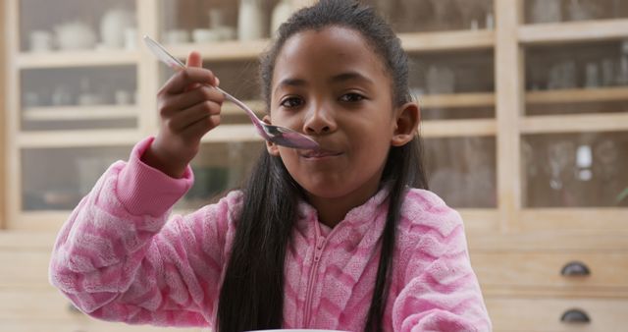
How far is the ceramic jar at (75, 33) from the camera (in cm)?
266.2
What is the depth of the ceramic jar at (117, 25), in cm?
262.9
